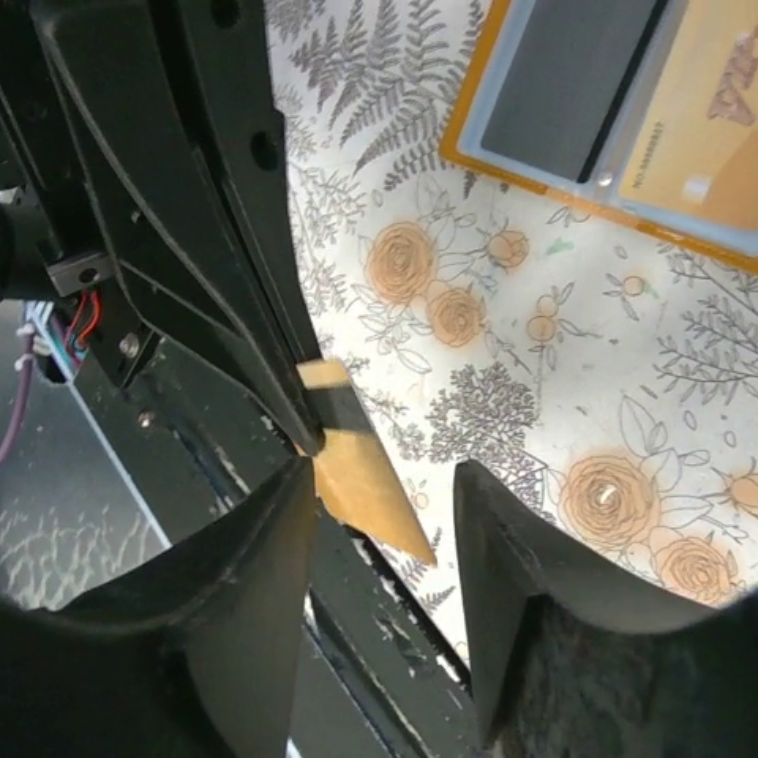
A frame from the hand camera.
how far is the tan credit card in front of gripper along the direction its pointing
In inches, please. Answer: 6.3
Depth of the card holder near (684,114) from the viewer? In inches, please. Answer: 9.8
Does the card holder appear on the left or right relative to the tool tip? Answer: right
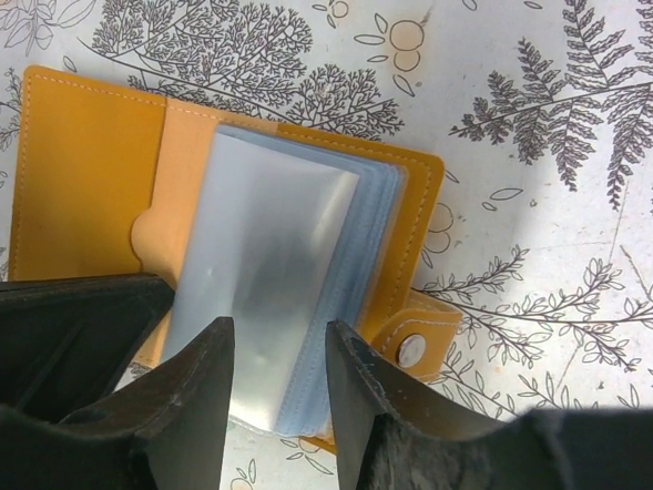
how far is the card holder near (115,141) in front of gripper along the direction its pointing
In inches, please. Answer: 2.7
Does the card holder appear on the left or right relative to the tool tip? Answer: left
